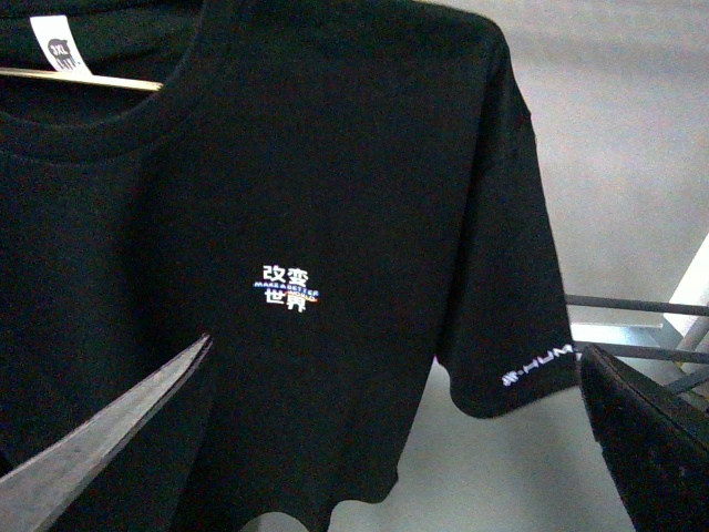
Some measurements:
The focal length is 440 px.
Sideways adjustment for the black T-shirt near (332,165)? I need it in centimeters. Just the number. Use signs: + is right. -2.3
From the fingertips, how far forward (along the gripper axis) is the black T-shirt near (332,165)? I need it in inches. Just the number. 7.3
